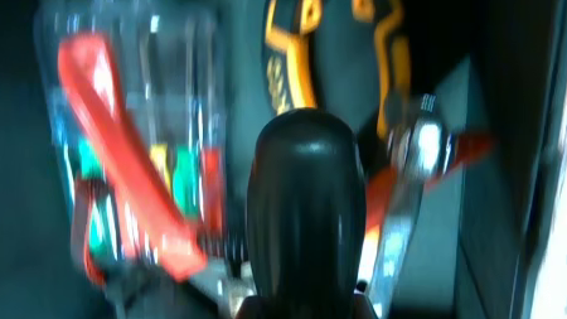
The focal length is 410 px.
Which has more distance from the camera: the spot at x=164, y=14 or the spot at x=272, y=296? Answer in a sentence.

As for the spot at x=272, y=296 and the spot at x=164, y=14, the farther away is the spot at x=164, y=14.

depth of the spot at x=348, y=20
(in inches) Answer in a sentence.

Seen from the camera, the spot at x=348, y=20 lies at a depth of 5.9 inches.

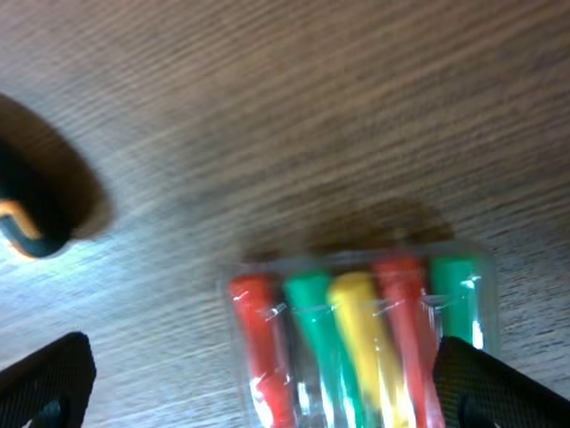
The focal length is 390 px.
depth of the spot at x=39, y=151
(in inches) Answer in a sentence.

Seen from the camera, the spot at x=39, y=151 lies at a depth of 4.9 inches.

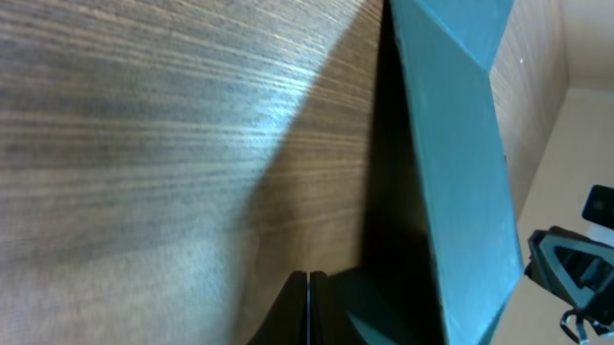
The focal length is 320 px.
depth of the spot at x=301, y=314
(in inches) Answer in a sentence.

Seen from the camera, the spot at x=301, y=314 lies at a depth of 2.8 inches.

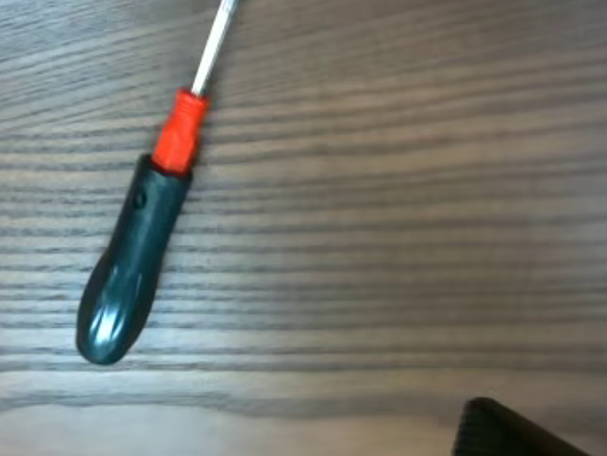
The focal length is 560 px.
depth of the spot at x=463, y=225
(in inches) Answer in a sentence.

Seen from the camera, the spot at x=463, y=225 lies at a depth of 7.5 inches.

